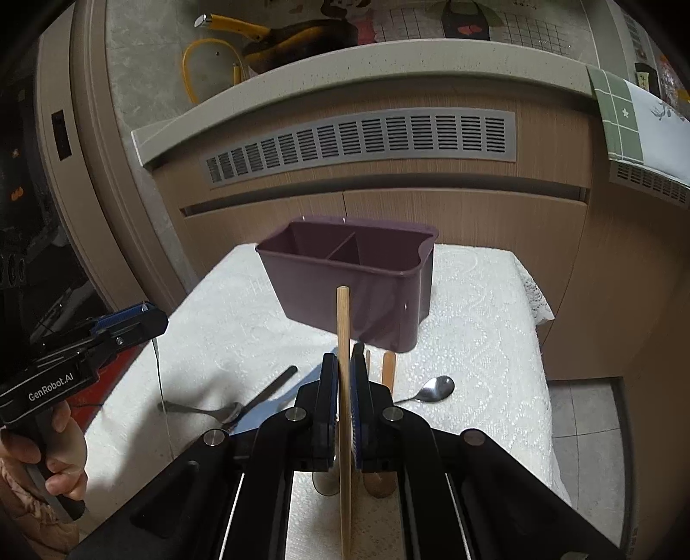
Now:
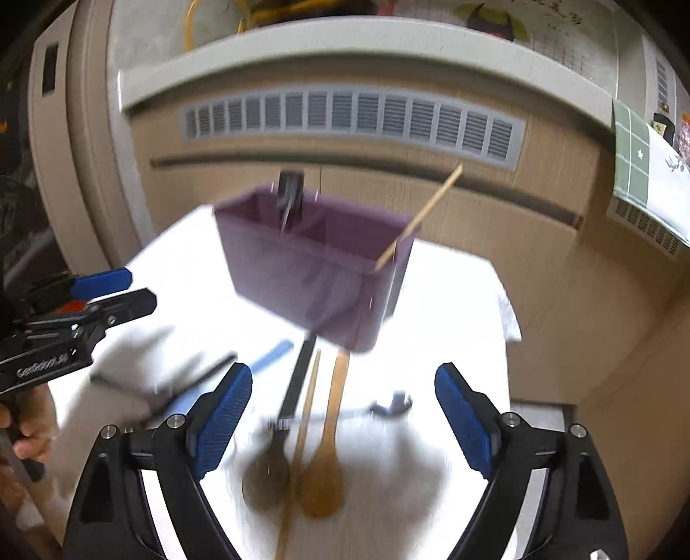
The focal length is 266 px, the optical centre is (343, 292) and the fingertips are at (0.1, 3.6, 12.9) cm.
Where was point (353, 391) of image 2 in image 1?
[402, 383]
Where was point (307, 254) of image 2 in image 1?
[346, 271]
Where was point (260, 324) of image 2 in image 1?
[310, 342]
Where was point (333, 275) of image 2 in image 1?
[371, 285]
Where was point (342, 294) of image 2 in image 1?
[381, 300]
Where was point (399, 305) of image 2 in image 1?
[432, 303]
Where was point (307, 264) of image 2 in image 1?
[347, 279]
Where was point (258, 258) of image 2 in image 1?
[301, 283]
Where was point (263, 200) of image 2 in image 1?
[297, 231]
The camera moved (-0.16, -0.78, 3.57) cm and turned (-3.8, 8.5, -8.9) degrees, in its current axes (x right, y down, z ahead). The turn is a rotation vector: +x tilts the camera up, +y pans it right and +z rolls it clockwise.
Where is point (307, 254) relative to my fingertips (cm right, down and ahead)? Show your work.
Same point in image 1: (346, 271)
Lens distortion: small
Corrected for the turn = (346, 271) rotated by (3.8, -8.5, 8.9) degrees = (311, 251)
Parallax in x = 311 - 307 = 4 px, too small to triangulate
Estimated depth ≈ 19.2 cm
Right of the camera = (x - centre x) × depth / focal length = (307 - 343) × 19.2 / 266 = -2.6 cm
Down from the camera = (y - centre y) × depth / focal length = (254 - 292) × 19.2 / 266 = -2.7 cm
Offset = (right, down, depth) - fingertips = (-2.6, -2.7, 19.2) - (0.1, 3.6, 12.9) = (-2.7, -6.3, 6.3) cm
Would the fingertips close on that exact spot? no
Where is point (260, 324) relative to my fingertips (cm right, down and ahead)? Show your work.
Same point in image 1: (310, 342)
Lens distortion: too large to triangulate
Estimated depth ≈ 26.3 cm
Right of the camera ≈ -8.6 cm
Down from the camera ≈ 3.3 cm
Offset = (right, down, depth) - fingertips = (-8.6, 3.3, 26.3) - (0.1, 3.6, 12.9) = (-8.7, -0.3, 13.4) cm
Would the fingertips close on that exact spot? no
